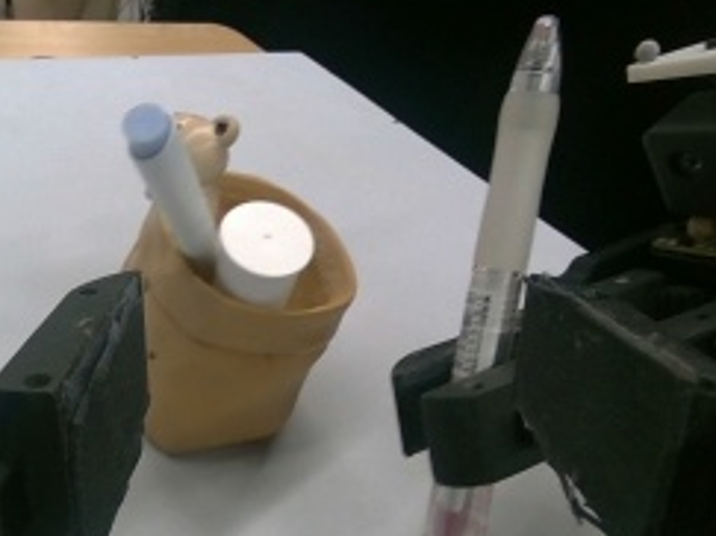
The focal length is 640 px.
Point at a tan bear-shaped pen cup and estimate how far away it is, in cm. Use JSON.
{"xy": [234, 378], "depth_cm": 20.3}
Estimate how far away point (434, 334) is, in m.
0.345
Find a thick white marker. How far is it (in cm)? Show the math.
Location: (263, 251)
Opposite edges: (239, 295), (282, 208)
Size in pixels = √((282 - 239)² + (295 - 208)²) = 97 px
Physical size ≈ 2.9 cm
Distance from the camera = focal length · physical size / size in pixels = 640 · 2.9 / 97 = 19.1 cm
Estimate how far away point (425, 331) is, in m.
0.344
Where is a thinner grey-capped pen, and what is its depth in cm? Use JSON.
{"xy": [169, 178], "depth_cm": 15.2}
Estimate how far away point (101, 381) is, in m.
0.075
